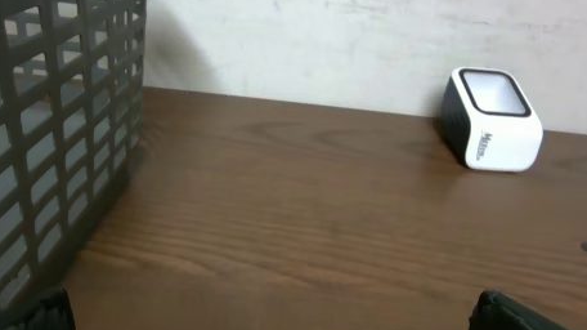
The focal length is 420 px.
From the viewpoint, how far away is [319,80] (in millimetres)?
608

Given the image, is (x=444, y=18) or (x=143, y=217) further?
(x=444, y=18)

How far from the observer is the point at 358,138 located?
0.55 meters

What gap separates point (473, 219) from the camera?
422mm

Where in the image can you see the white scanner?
(492, 120)

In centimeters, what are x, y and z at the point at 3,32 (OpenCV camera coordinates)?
(-12.6, -5.7, 17.3)

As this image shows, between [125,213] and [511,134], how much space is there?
0.43 meters

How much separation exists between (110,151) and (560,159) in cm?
54.8

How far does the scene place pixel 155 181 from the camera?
1.353ft

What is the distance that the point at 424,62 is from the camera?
0.59 metres

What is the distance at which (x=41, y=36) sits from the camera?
20.1cm

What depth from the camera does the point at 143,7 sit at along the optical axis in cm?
34.2

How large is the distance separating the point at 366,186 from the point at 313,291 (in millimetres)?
165

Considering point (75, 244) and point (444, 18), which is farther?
point (444, 18)

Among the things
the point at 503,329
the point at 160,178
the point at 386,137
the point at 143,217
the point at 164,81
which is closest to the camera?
the point at 503,329

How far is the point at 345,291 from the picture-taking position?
1.057 ft

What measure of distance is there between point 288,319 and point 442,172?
285mm

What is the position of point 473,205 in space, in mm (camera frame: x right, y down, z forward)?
(186, 42, 445)
